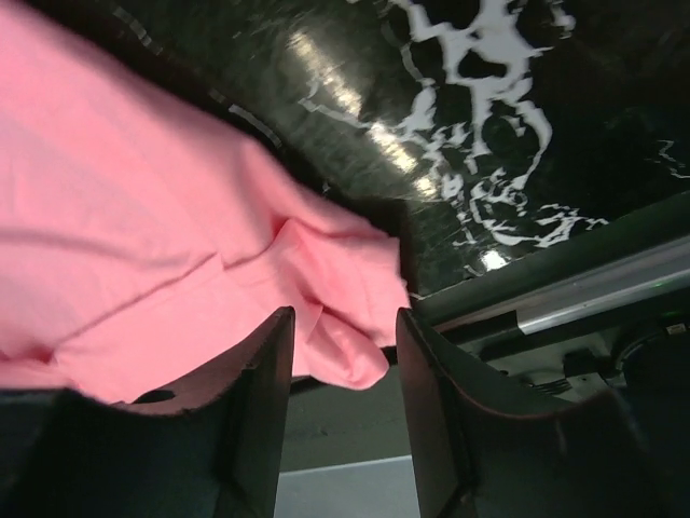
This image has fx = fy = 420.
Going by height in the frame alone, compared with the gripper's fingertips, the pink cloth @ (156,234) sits higher.
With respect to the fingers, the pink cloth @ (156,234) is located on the left.
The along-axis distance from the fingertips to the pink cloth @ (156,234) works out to 8.8 cm.
